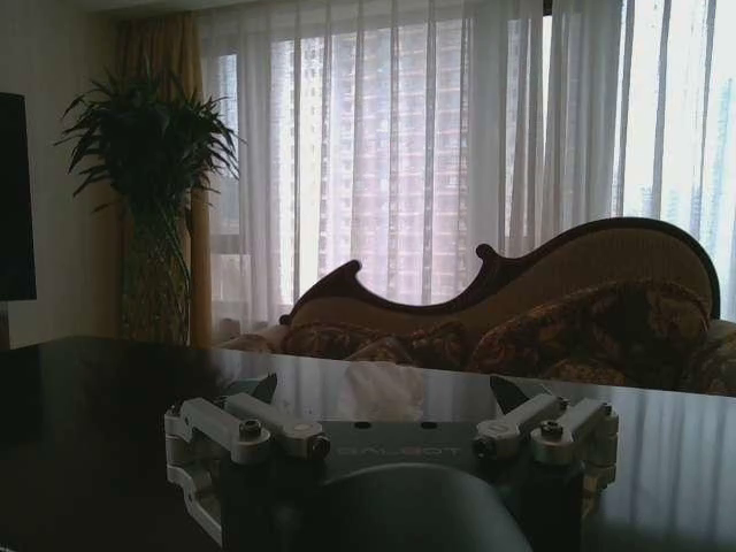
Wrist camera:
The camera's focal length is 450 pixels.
does pixel (681, 39) sit closer to the lens than pixel (46, 290) does
Answer yes or no.
=> yes
depth of pixel (651, 189)
Report lengths in m. Reply in plain English.
=> 2.13 m, roughly.
Please compare pixel (260, 102) and pixel (626, 170) and say which is nearer to the camera. Reply in plain English.
=> Pixel (626, 170).
